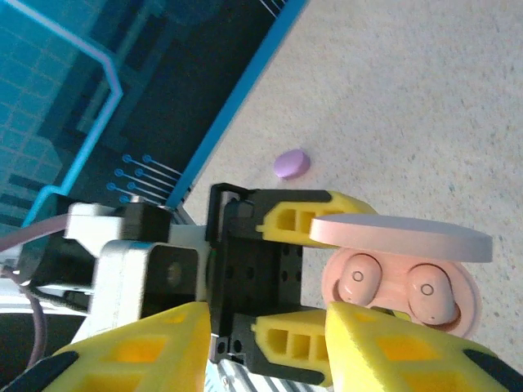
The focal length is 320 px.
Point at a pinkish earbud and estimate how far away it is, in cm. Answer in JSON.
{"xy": [360, 279], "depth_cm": 13.0}
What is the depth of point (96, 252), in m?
0.138
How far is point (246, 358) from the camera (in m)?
0.153
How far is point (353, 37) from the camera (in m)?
0.544
